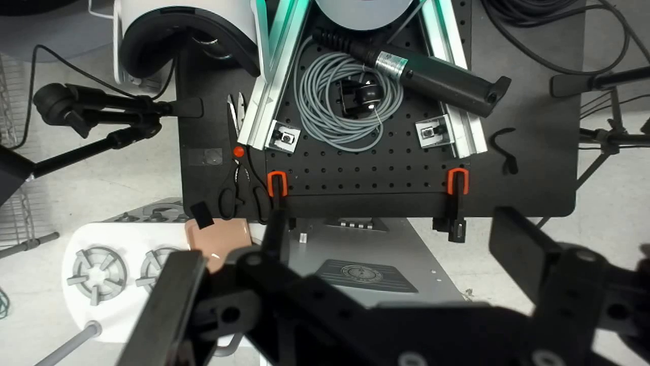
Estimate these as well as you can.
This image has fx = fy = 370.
How far back from the lens is the spot at pixel (93, 58), in metres? 1.333
Depth order question: does the spot at pixel (373, 63) come after the spot at pixel (424, 249) going away from the camera? Reply YES or NO. NO
Work out which of the spot at pixel (501, 128) and the spot at pixel (44, 293) is closer to the camera. spot at pixel (501, 128)
Tell me the distance from the viewpoint to the spot at pixel (397, 153). Measure in metres. 0.551
